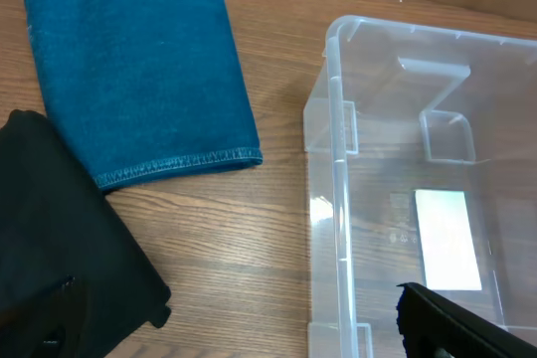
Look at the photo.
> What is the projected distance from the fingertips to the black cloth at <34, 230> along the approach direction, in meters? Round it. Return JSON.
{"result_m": 0.17}
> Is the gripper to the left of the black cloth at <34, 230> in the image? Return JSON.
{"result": false}
